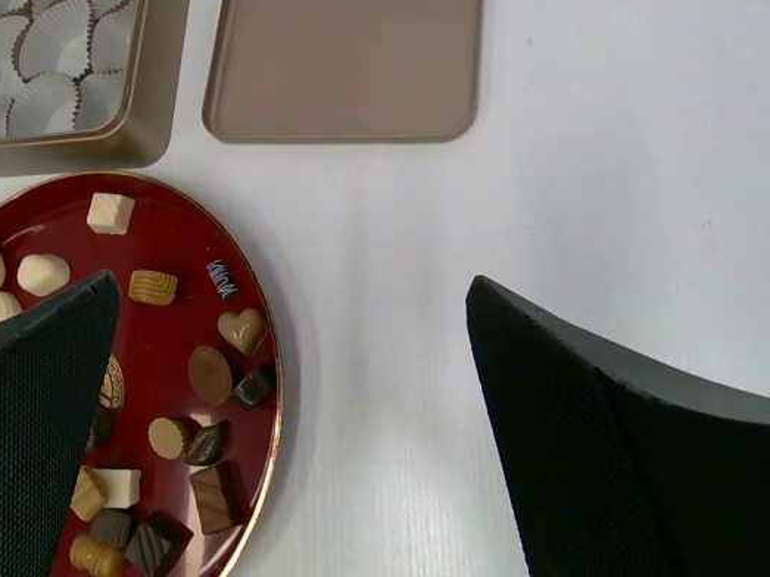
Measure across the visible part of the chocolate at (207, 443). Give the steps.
Actual span ≈ 2.4 cm
Edges: (200, 466), (213, 426)
Span in pixels = sqrt((213 - 200)^2 + (466 - 426)^2) = 42 px
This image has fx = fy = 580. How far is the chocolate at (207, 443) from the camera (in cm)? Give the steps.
Distance = focal length * actual span / span in pixels = 580 * 2.4 / 42 = 33.1 cm
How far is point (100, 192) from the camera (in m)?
0.41
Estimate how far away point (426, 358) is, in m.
0.32
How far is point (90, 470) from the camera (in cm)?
33.6
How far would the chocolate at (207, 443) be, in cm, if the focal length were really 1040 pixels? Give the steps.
Distance = focal length * actual span / span in pixels = 1040 * 2.4 / 42 = 59.4 cm
